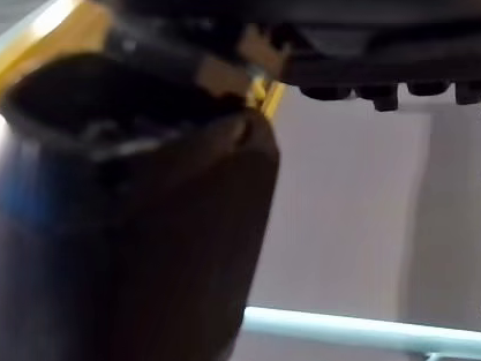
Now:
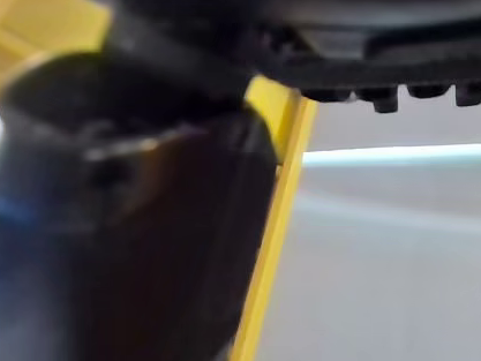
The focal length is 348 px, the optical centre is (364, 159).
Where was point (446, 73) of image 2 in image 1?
on the gripper
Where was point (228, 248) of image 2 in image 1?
on the gripper
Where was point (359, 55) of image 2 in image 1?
on the gripper
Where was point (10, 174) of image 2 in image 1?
on the gripper
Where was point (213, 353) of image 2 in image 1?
on the gripper
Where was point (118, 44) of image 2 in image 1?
on the gripper
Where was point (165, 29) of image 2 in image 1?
on the gripper
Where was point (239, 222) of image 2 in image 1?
on the gripper
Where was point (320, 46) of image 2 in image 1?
on the gripper
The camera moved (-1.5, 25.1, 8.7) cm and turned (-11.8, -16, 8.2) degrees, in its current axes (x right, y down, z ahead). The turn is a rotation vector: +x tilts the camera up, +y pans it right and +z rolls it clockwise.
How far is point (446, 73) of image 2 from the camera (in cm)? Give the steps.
In image 1: it moves with the camera, so can't triangulate
Estimated depth ≈ 7.0 cm
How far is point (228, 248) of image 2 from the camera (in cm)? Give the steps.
In image 1: it moves with the camera, so can't triangulate
Estimated depth ≈ 6.0 cm
